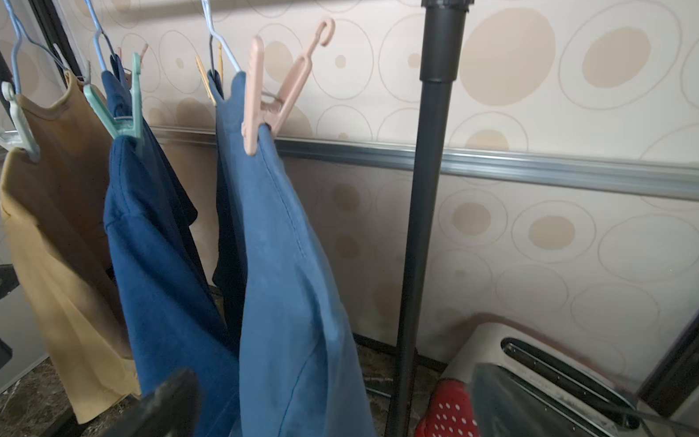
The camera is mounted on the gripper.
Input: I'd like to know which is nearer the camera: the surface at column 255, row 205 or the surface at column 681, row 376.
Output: I'd say the surface at column 255, row 205.
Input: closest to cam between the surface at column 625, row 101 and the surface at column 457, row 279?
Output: the surface at column 625, row 101
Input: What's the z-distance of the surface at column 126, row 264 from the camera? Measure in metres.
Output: Roughly 0.197m from the viewpoint.
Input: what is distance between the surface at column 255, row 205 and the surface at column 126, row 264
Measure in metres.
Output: Looks like 0.106m.
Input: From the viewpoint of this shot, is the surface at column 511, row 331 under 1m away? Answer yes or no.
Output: Yes
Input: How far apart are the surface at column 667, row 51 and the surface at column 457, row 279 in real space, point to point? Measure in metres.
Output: I get 0.388m.
